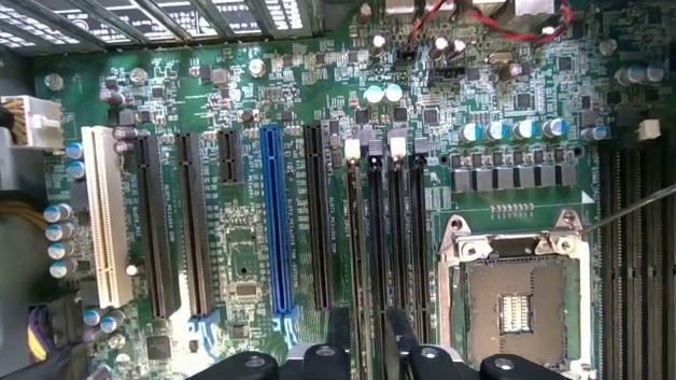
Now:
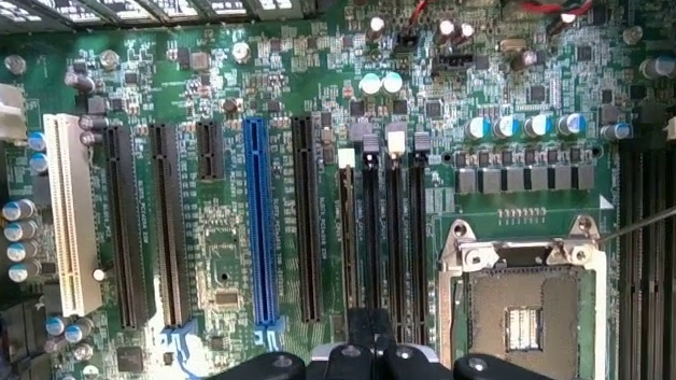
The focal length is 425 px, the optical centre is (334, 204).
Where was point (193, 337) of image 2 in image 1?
[216, 326]
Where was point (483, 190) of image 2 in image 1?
[477, 188]
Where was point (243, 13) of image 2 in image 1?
[259, 32]
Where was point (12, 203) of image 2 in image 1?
[52, 207]
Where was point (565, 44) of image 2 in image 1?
[548, 56]
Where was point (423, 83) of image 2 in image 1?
[421, 93]
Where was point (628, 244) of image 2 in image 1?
[607, 235]
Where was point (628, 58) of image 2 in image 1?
[604, 68]
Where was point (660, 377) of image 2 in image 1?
[639, 354]
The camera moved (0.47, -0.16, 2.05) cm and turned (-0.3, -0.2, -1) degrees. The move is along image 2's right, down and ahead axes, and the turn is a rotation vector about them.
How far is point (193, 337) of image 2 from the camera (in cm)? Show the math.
Same point in image 1: (216, 326)
Lens distortion: small
Without the rotation = (216, 326) rotated by (0.3, 0.2, 1) degrees = (216, 321)
Disparity in x = 216 − 193 = 23 px
Pixels from centre = 216 − 334 = -118 px
Depth = (focal length × move right − pixels from centre × move ahead) / disparity = (425 × 0.47 − (-118) × 2.05) / 23 = (199.75 − (-241.9)) / 23 = 441.65 / 23 = 19.2 cm
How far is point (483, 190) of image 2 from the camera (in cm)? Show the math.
Same point in image 1: (477, 188)
Lens distortion: small
Without the rotation = (477, 188) rotated by (0.3, 0.2, 1) degrees = (479, 188)
Disparity in x = 479 − 483 = -4 px, too small to triangulate
Estimated depth ≈ 18.5 cm
